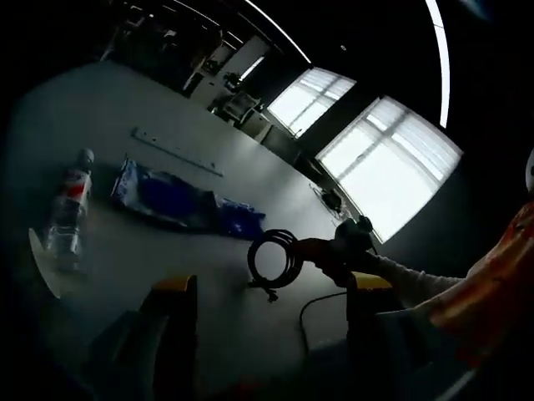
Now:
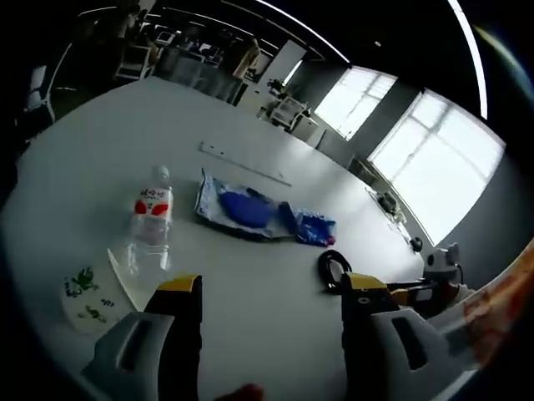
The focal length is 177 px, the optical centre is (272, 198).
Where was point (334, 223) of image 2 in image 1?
[264, 216]
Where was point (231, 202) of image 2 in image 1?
[151, 189]
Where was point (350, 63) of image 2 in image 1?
[311, 63]
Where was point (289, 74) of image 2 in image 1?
[249, 69]
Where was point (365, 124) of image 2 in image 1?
[317, 124]
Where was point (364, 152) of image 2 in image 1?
[312, 150]
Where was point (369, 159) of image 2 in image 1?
[317, 157]
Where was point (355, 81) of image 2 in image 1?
[313, 81]
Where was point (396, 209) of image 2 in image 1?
[342, 206]
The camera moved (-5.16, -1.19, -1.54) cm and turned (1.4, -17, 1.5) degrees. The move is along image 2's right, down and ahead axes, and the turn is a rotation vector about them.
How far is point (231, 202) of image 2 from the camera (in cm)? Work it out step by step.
Same point in image 1: (151, 189)
Lens distortion: too large to triangulate
Depth ~ 31.7 cm
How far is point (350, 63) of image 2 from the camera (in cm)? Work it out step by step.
Same point in image 1: (311, 63)
Lens distortion: too large to triangulate
Depth ~ 325.4 cm
